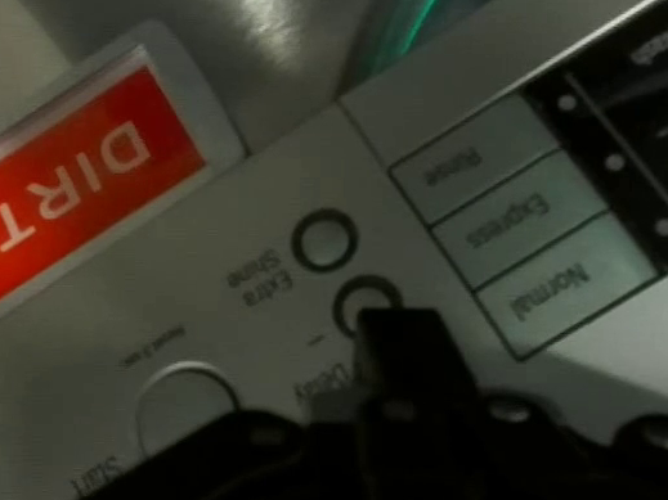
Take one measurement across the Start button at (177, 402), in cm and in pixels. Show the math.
Physical size ≈ 2.0 cm
Endpoints: (135, 425), (222, 378)
Apparent size = √((222 − 135)² + (425 − 378)²) = 99 px
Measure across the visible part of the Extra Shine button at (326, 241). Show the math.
Physical size ≈ 1.3 cm
Endpoints: (291, 241), (357, 241)
Apparent size = 357 − 291 = 66 px
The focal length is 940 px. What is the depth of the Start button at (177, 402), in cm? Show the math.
Distance from the camera = focal length × physical size / apparent size = 940 × 2.0 / 99 = 19.0 cm
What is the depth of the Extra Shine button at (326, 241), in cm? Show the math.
Distance from the camera = focal length × physical size / apparent size = 940 × 1.3 / 66 = 18.5 cm
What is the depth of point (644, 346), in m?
0.166
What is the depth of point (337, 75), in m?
0.215
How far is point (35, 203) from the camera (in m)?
0.222
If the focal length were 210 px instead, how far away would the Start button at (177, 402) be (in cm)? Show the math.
Distance from the camera = focal length × physical size / apparent size = 210 × 2.0 / 99 = 4.2 cm
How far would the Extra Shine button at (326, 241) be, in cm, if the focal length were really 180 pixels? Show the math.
Distance from the camera = focal length × physical size / apparent size = 180 × 1.3 / 66 = 3.5 cm
